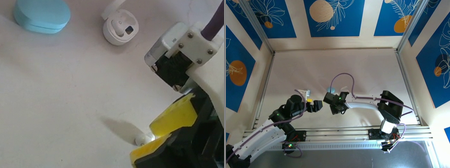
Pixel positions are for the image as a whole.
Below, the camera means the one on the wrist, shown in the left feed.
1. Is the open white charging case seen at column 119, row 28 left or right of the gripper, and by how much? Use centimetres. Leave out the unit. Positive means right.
2.7
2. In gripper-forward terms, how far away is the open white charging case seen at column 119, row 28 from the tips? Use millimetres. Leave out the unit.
242
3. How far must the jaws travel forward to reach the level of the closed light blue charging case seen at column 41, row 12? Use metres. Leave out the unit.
0.192
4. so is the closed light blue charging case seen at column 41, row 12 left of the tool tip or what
Yes
